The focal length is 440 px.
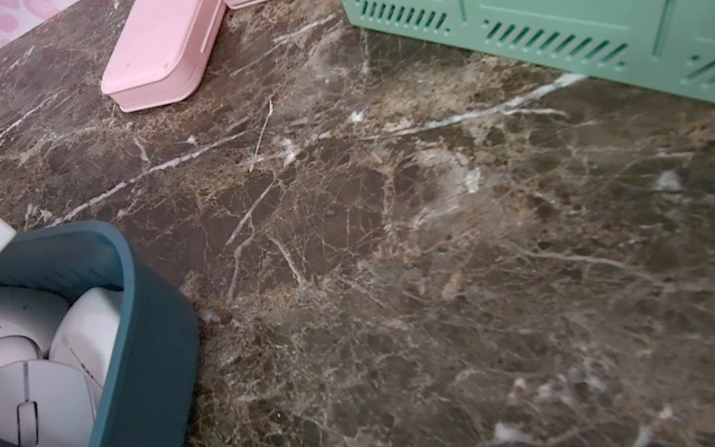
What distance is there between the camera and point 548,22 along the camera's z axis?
8.25 inches

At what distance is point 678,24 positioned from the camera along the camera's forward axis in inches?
7.10

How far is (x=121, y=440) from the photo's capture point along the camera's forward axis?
0.153 meters

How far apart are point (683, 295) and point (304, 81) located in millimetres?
214

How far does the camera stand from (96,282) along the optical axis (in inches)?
9.46

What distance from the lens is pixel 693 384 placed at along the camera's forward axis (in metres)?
0.158

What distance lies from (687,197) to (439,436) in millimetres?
121

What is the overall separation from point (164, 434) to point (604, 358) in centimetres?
17.5

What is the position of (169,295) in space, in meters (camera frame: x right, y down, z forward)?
(-0.091, 0.033, 0.197)

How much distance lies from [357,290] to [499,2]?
0.439 ft

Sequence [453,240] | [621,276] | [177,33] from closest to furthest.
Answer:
[621,276]
[453,240]
[177,33]

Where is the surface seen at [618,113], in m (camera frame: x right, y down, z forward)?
(0.104, -0.041, 0.208)

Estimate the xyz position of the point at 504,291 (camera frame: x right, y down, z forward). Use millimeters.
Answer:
(56, 26, 188)

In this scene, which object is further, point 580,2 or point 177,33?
point 177,33

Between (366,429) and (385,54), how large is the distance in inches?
7.61

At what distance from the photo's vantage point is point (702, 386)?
157 mm

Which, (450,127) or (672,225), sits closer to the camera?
(672,225)

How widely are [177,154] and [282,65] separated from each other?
0.305ft

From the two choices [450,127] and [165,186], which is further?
[165,186]

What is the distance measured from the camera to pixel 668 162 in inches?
7.57

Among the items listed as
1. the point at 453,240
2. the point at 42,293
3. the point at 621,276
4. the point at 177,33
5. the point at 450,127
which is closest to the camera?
the point at 621,276

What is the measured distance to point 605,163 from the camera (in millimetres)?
200

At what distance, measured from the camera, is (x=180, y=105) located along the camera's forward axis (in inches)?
12.86
